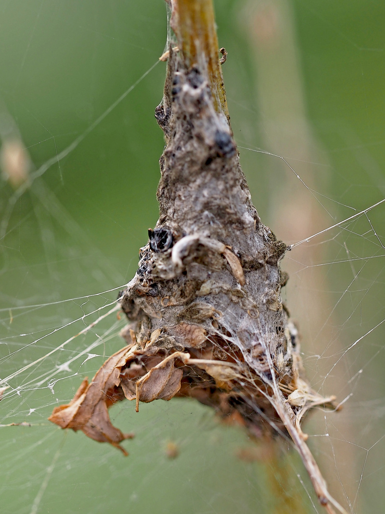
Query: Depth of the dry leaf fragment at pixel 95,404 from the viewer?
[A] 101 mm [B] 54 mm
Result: B
